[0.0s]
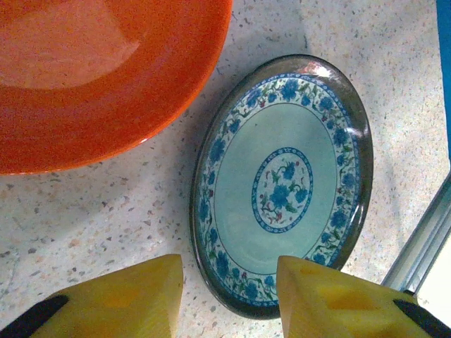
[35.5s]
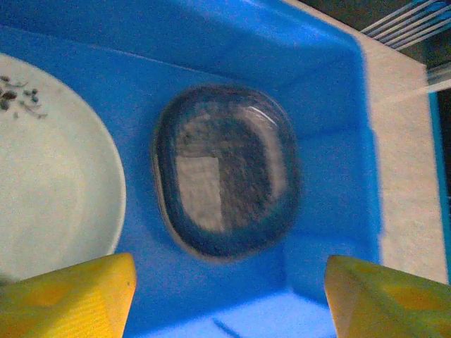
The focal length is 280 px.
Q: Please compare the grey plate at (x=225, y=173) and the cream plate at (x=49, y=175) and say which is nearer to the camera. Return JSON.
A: {"result": "cream plate"}
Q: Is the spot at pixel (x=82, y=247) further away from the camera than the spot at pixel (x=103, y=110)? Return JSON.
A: {"result": false}
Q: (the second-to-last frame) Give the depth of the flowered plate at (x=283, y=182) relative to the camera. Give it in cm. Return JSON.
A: {"result_cm": 17.2}
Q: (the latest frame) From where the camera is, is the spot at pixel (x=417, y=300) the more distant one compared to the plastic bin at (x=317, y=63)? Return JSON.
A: {"result": false}
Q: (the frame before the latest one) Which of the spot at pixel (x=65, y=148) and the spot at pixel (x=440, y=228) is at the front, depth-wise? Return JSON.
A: {"result": "spot at pixel (x=65, y=148)"}
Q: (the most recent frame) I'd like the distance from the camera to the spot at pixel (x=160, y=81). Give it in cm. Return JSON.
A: {"result_cm": 22.2}
